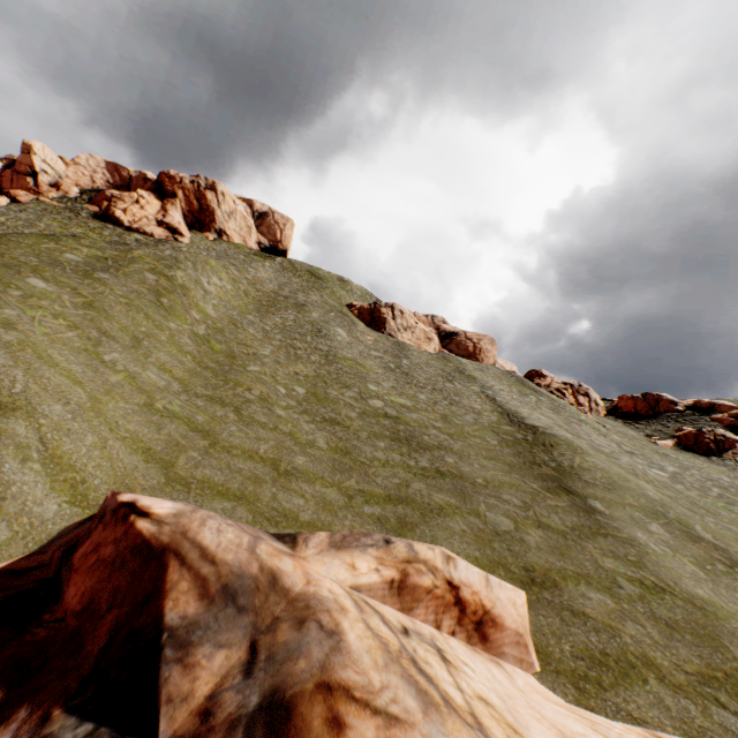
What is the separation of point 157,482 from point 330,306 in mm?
46390

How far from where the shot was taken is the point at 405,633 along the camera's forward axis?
6.88 m

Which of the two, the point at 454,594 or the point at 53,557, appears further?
the point at 454,594

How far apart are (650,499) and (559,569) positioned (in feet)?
38.5

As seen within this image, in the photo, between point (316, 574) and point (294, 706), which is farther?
point (316, 574)

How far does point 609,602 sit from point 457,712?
32.1 feet

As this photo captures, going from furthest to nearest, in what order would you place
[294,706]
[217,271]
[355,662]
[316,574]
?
[217,271]
[316,574]
[355,662]
[294,706]

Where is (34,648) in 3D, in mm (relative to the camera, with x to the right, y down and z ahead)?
(-4961, 4141, 5465)

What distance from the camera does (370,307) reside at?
197ft

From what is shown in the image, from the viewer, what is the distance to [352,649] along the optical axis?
539cm

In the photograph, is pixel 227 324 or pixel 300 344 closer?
pixel 227 324

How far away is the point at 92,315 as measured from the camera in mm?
18156

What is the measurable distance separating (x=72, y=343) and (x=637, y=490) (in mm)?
29432

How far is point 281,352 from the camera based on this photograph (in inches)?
1219

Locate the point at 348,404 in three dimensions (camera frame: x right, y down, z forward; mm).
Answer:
(-1395, 2430, 25500)

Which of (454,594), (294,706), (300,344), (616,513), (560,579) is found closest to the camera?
(294,706)

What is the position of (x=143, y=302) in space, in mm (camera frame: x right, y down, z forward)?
(-14357, -4223, 23500)

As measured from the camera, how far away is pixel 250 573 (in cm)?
636

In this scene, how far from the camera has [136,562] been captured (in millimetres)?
6008

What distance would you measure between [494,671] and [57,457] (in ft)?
39.0

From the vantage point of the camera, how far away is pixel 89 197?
5828 cm

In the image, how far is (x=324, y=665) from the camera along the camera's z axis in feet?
16.1

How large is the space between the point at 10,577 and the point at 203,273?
33.2m
